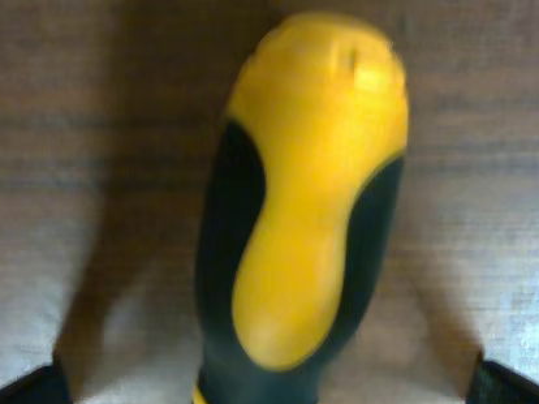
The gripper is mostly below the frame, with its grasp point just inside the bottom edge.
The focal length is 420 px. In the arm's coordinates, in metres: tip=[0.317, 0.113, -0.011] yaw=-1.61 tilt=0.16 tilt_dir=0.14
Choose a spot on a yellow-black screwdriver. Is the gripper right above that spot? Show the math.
Yellow-black screwdriver: at (306, 170)
Where the gripper would land: (268, 385)
Error right in the picture ≈ 0.005 m
Error up in the picture ≈ 0.052 m
Picture right, in the arm's axes = (cos(yaw), sin(yaw)) = (cos(-1.61), sin(-1.61)) = (-0.039, -0.999)
Picture up, in the arm's axes = (-sin(yaw), cos(yaw)) = (0.999, -0.039)
Move = error right * picture right + error up * picture up = 0.005 * (-0.039, -0.999) + 0.052 * (0.999, -0.039) = (0.052, -0.007) m
Goal = tip + move = (0.317, 0.113) + (0.052, -0.007) = (0.369, 0.106) m
Length of the move = sqrt(0.052^2 + (-0.007)^2) = 0.052 m
Lined up (within 0.02 m)? 0.052 >= 0.02, so no
